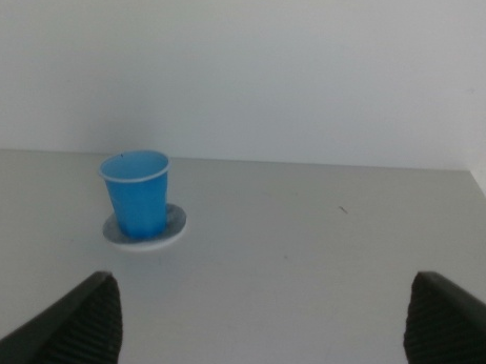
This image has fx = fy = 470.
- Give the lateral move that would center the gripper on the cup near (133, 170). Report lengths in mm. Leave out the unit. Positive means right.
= -118
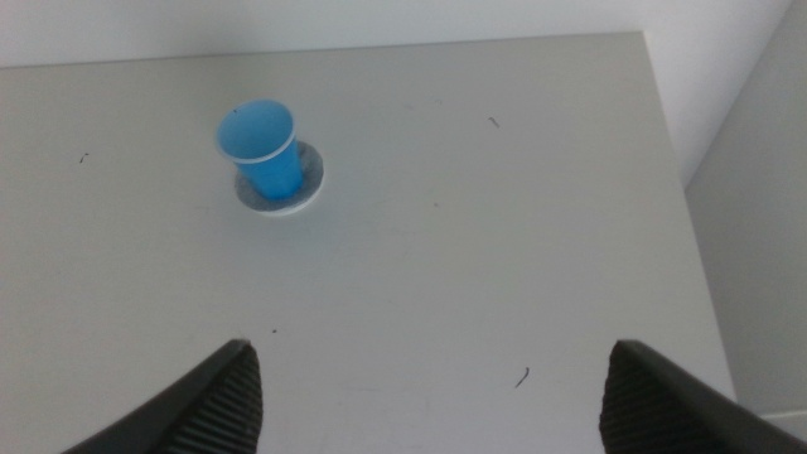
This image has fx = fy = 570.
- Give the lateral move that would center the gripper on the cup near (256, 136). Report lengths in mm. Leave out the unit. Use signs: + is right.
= -138
